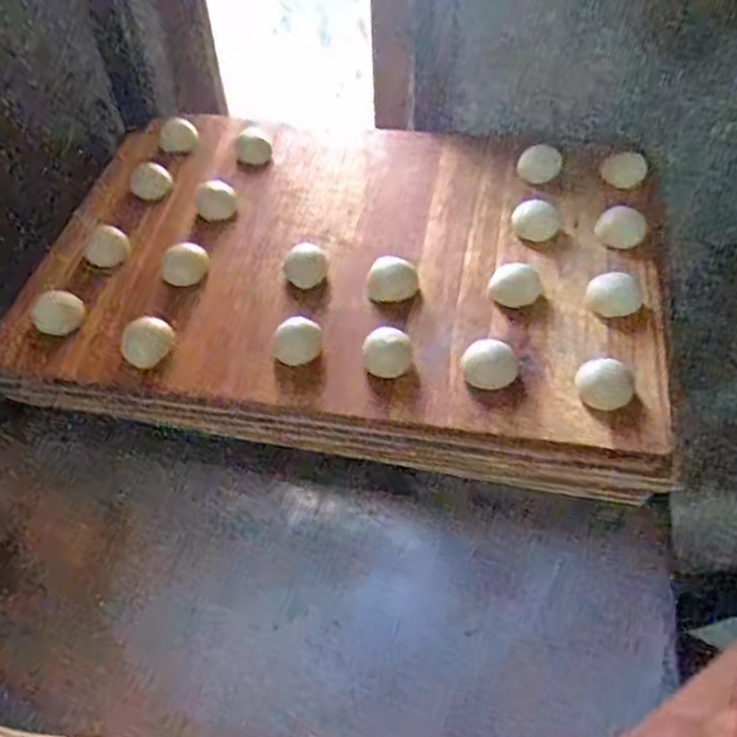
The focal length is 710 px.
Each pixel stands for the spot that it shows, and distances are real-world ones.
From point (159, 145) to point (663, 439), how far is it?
2.116 feet

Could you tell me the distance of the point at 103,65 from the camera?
2.692 ft

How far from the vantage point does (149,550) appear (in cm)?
55.5

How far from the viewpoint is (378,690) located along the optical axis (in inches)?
19.61

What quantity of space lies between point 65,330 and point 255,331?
0.175 m

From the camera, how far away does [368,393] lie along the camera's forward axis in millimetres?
600

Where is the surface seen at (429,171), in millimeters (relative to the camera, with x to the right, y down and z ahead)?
(68, -220, 798)

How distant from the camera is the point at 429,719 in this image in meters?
0.487

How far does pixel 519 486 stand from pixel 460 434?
7.1 cm

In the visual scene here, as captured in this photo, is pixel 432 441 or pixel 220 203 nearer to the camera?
pixel 432 441

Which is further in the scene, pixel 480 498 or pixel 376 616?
pixel 480 498

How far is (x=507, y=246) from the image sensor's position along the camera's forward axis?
70.6 centimetres

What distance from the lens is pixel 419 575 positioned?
1.803ft

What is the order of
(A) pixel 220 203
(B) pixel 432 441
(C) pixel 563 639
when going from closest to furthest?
(C) pixel 563 639 → (B) pixel 432 441 → (A) pixel 220 203

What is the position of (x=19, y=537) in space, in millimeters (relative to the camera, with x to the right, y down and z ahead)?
(-273, 132, 547)

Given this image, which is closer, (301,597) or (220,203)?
(301,597)

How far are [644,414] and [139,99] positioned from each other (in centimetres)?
67.1

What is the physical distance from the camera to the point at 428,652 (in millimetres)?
515

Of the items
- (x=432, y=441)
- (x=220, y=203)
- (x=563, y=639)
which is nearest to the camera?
(x=563, y=639)

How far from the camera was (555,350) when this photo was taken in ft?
2.030

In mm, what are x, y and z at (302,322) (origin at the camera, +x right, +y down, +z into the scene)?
(-58, -40, 622)

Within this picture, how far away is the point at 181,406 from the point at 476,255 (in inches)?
12.39

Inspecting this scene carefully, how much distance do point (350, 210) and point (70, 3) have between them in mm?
390
